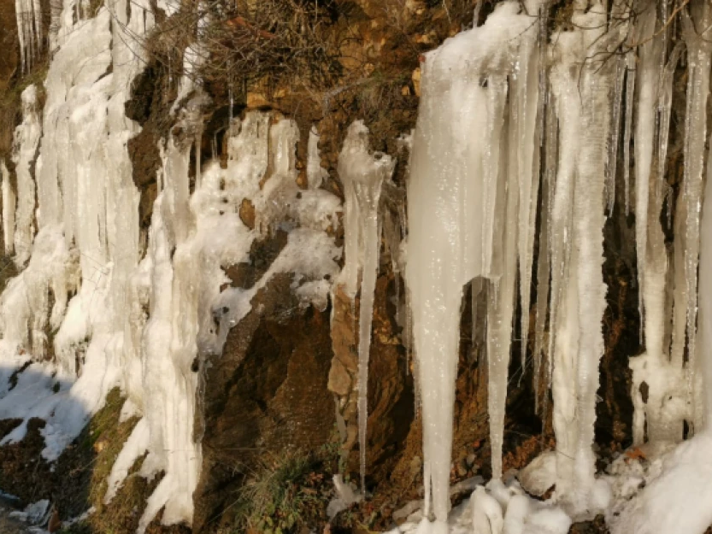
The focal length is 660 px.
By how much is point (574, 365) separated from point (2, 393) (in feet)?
21.7

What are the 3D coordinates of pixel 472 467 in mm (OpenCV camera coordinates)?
(741, 1282, 4211)

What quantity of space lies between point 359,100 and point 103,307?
4.09 meters

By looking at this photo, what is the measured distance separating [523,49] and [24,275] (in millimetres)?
6972

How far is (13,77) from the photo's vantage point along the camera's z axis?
32.2ft

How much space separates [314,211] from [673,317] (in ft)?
7.86

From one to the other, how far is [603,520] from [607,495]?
16 centimetres

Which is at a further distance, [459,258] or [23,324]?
[23,324]

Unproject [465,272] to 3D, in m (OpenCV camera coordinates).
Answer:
(0.57, 0.03, 3.41)

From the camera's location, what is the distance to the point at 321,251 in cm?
455

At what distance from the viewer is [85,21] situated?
8.75m

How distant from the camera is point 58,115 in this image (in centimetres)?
782

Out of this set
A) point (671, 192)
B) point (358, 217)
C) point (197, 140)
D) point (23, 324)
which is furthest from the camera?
point (23, 324)

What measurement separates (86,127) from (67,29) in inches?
115

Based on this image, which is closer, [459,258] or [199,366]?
[459,258]

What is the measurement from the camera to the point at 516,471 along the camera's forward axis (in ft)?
13.2

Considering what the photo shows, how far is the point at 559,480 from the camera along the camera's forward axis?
3662 millimetres

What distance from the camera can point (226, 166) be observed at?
5260 millimetres

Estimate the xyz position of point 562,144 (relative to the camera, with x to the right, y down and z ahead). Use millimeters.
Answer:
(1032, -610, 3299)

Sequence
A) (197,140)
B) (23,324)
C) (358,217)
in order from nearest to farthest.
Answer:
(358,217) → (197,140) → (23,324)

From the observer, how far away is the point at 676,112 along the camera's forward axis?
10.7 ft

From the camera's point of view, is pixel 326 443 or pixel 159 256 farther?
pixel 159 256

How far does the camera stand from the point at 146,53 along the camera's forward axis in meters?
6.21
